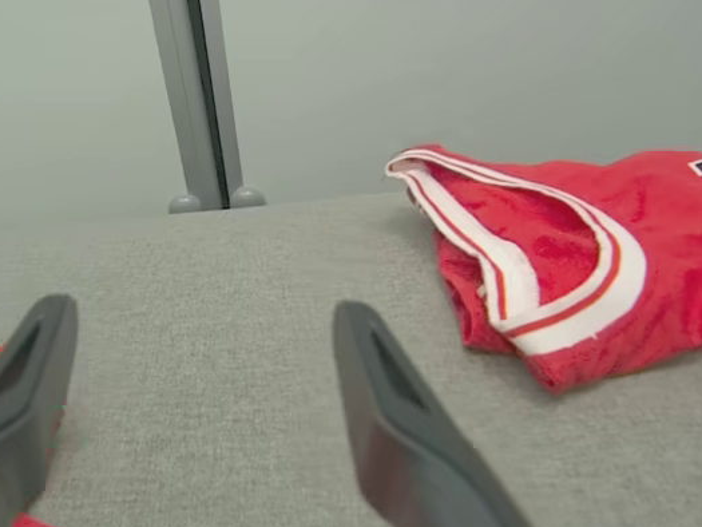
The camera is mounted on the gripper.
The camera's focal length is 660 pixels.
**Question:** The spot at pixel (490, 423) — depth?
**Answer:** About 25.7 centimetres

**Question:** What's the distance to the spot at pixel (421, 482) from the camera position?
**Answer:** About 7.7 centimetres

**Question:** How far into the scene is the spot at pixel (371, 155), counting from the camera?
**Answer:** About 71.6 centimetres

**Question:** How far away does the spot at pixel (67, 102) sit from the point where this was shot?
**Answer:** About 64.6 centimetres

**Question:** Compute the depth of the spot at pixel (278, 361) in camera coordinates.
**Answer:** About 28.6 centimetres

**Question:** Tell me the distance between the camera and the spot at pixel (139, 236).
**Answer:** About 40.4 centimetres

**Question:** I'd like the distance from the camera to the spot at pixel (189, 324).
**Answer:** About 31.2 centimetres

